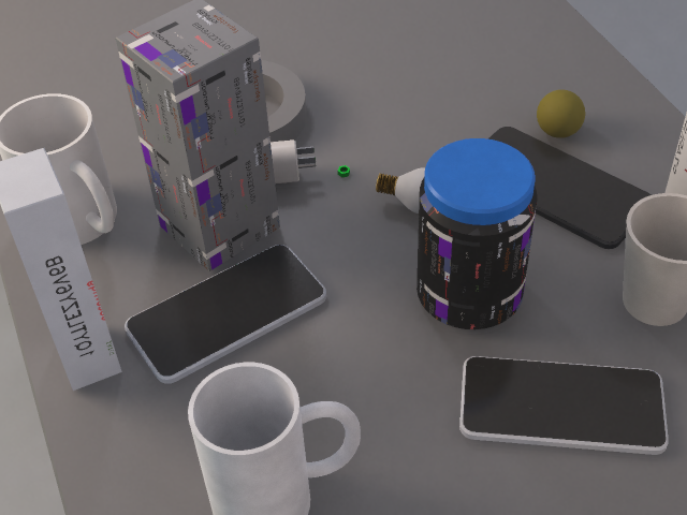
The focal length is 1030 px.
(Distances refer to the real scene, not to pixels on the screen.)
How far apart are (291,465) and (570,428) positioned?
8.26 inches

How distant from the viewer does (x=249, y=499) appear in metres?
0.62

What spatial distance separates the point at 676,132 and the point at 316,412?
0.49 m

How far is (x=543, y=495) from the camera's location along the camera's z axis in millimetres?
687

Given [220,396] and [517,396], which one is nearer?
[220,396]

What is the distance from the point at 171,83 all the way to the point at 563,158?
0.37 meters

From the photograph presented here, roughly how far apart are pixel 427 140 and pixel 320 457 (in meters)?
0.34

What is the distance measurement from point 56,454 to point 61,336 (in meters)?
0.08

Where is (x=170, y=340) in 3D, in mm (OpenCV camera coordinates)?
(-130, 62, 777)

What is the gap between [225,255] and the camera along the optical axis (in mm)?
836

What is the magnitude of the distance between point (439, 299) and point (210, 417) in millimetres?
207

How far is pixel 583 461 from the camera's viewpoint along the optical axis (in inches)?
27.68

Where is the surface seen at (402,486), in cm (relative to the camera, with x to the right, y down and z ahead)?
(3.9, 15.4, 69.5)

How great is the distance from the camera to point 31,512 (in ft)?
5.55

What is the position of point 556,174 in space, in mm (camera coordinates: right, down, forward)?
(183, -72, 885)

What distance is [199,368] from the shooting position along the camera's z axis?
765 mm

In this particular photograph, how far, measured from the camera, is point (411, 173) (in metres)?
0.85

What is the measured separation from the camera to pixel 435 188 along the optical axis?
705 mm

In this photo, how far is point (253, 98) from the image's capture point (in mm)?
755
